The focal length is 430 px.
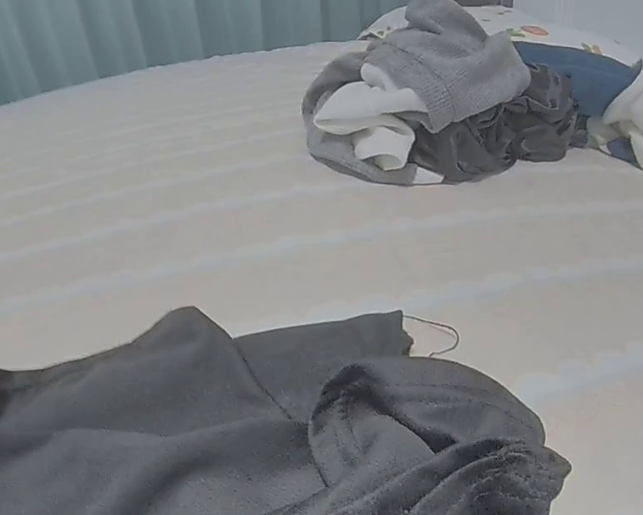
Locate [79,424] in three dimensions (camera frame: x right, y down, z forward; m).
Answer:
(-0.097, 0.065, 0.148)

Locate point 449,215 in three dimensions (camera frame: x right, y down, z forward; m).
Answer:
(0.098, -0.034, 0.349)

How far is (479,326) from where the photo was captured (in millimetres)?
241

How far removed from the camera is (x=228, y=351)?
18.2 cm

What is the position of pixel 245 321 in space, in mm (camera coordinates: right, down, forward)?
(-40, 34, 232)

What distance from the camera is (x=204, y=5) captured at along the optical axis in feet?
4.506

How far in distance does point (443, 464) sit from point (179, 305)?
177 millimetres

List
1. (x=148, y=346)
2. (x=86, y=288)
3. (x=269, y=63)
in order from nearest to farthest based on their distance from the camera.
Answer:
(x=148, y=346) < (x=86, y=288) < (x=269, y=63)

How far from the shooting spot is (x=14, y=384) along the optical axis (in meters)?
0.167

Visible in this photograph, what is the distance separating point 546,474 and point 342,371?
3.14 inches

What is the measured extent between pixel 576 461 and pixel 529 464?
3.14 inches

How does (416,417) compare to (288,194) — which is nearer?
(416,417)

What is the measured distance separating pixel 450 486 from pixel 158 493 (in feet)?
0.312

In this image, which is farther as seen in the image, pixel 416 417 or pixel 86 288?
pixel 86 288

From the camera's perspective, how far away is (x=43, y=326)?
222mm

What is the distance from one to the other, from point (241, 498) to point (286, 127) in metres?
0.462

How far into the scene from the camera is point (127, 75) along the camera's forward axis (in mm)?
1067

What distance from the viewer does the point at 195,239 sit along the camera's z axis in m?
0.307

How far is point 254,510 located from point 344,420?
0.154 feet

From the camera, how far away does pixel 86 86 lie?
1.014 m

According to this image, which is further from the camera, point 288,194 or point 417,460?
point 288,194

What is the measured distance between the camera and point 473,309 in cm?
25.2

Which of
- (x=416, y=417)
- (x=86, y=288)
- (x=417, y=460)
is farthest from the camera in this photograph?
(x=86, y=288)
